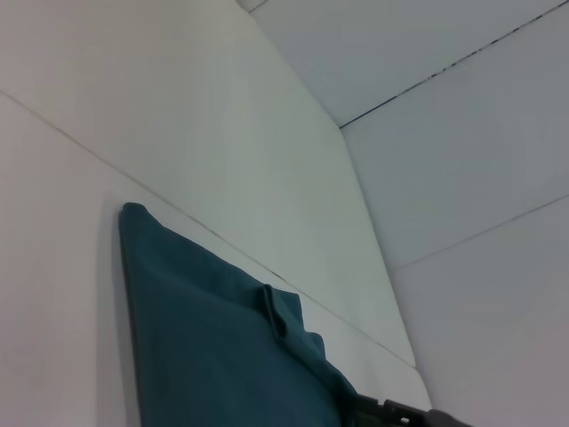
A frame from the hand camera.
greater camera distance (point (347, 193), point (236, 39))	point (347, 193)
depth at point (178, 255)	43.0 centimetres
est. distance point (552, 221) to point (460, 269)	16.7 centimetres
point (552, 221) range from camera	89.1 centimetres
estimated depth of point (556, 152)	92.9 centimetres
depth order point (460, 269) vs point (84, 164) - farther	point (460, 269)
